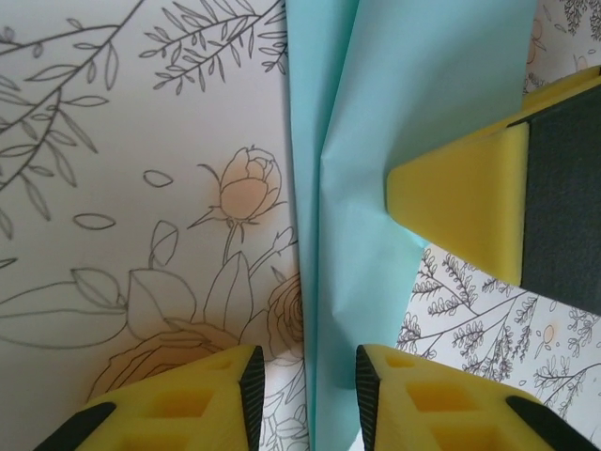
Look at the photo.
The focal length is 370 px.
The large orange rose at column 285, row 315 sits 10 cm from the camera.
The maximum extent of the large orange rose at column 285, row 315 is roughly 2 cm.
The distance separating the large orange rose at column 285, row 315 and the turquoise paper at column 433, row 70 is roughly 8 cm.
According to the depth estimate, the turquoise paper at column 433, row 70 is 9 cm from the camera.
